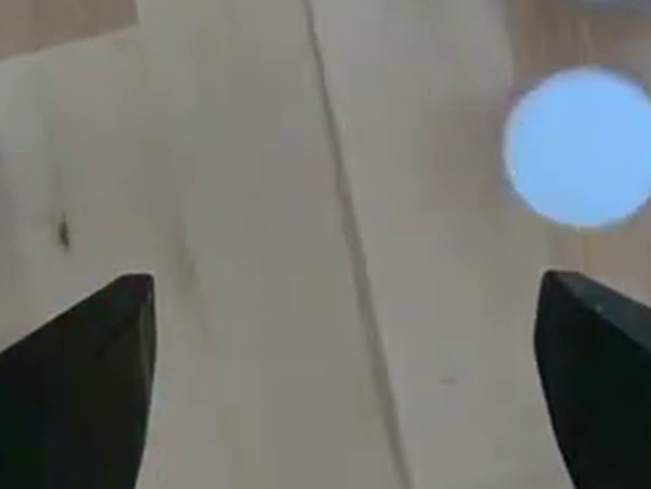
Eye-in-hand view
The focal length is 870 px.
Teleop here, how wide is the white cap at (588,131) so I can set the jaws? Tell me briefly.
Close to 26 mm.
Guess how far the white cap at (588,131) is from the lens. Tell me briefly.
Maybe 142 mm.
